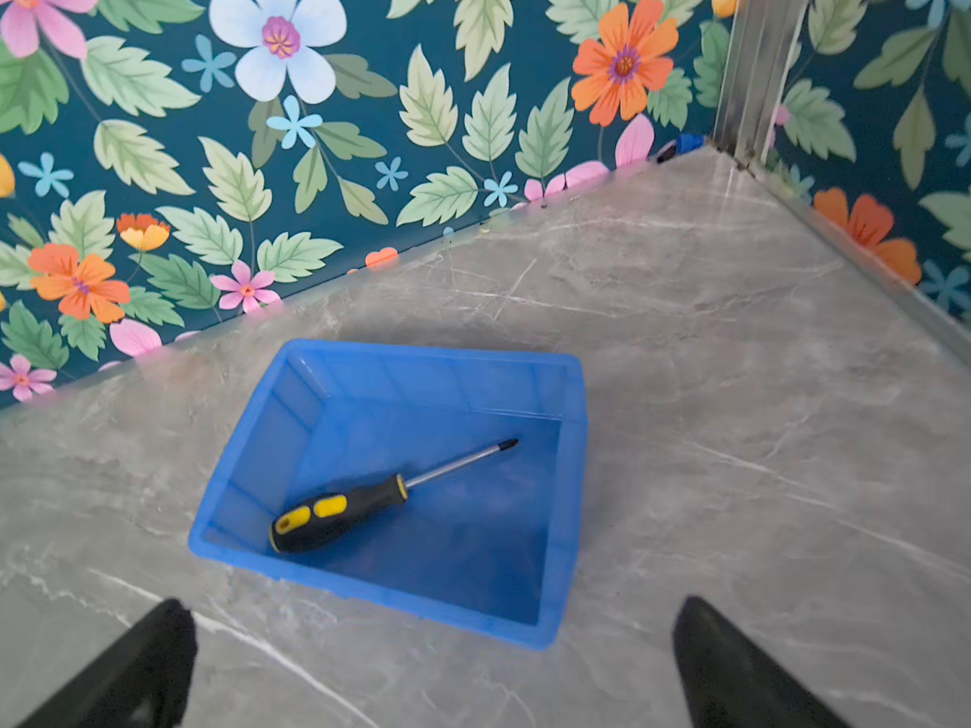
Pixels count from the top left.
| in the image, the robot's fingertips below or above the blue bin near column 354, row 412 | below |
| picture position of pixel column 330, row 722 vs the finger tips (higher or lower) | lower |
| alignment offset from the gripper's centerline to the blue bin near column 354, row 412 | left by 4.1cm and down by 10.4cm |
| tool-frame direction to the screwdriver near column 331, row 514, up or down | down |
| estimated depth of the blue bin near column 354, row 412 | 34.1cm |
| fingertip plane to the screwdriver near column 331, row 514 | 14.7cm |
